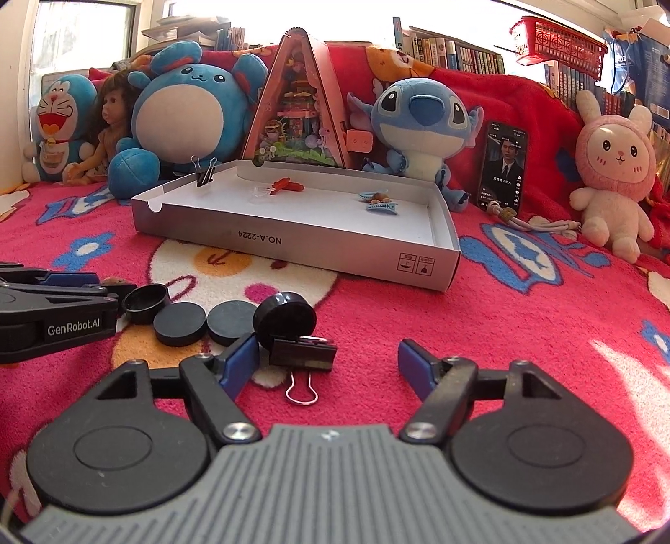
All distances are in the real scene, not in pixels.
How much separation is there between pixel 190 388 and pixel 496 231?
1.230 ft

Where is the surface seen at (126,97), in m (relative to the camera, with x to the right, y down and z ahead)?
(-0.362, -0.300, 0.403)

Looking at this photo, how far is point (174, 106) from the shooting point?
37.6 centimetres

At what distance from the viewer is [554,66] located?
0.38 m

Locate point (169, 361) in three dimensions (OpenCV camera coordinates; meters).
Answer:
(-0.087, 0.051, 0.146)

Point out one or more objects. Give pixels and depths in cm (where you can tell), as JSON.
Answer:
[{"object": "small clear cup", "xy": [262, 193]}, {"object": "shallow white cardboard box lid", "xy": [293, 243], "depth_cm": 23.6}, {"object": "black binder clip", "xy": [302, 354], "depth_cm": 14.2}]

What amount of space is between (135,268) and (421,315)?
226 mm

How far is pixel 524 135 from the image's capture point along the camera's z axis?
0.43m

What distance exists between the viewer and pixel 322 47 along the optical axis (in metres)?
0.40

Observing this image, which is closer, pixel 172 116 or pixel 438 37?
pixel 172 116

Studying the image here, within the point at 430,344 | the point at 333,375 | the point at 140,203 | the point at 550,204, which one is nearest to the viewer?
the point at 333,375

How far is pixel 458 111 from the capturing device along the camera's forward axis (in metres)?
0.37

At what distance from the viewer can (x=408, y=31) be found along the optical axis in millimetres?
466

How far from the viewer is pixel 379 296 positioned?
0.717 feet

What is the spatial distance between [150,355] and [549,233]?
482 millimetres

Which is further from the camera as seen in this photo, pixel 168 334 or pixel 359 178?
pixel 359 178

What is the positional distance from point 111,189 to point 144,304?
280 mm

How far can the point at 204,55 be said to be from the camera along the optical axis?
41.7 centimetres
